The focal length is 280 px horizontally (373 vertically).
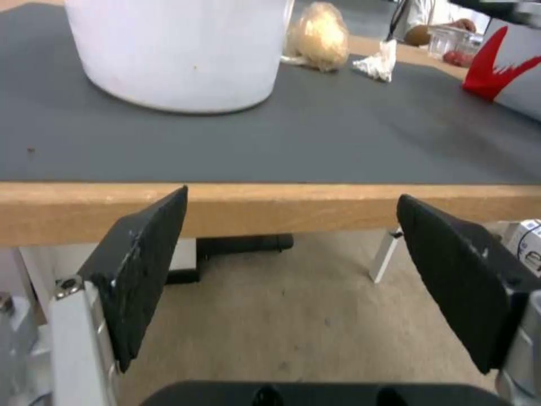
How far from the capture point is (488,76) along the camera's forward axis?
1.531 feet

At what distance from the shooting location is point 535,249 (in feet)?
4.55

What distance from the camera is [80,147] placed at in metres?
0.17

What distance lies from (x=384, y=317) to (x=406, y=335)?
8.9 centimetres

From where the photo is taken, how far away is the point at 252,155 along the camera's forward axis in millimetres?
198

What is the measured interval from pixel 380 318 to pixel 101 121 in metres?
1.15

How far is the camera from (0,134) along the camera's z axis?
0.16m

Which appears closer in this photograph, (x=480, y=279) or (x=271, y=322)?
(x=480, y=279)

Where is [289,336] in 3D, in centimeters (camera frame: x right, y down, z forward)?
(7.2, 35.9, 99.2)

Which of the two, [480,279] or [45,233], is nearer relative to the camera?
[480,279]

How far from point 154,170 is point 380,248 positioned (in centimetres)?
125.8

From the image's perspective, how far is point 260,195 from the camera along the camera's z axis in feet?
0.56

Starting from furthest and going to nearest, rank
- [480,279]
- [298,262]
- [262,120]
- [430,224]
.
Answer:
[298,262] > [262,120] > [430,224] > [480,279]

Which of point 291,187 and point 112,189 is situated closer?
point 112,189

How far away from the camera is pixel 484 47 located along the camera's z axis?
0.47 m

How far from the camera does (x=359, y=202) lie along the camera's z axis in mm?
191

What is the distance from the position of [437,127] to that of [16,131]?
0.38 metres

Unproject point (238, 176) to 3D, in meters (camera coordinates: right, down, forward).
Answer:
(-0.021, -0.013, 0.177)

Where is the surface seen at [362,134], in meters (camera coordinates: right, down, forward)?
(0.088, -0.050, 0.260)

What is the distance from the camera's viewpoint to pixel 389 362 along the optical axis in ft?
3.21

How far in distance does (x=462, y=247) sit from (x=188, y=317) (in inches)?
39.67

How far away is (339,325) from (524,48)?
84.7cm

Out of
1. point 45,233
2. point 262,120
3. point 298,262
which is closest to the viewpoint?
point 45,233
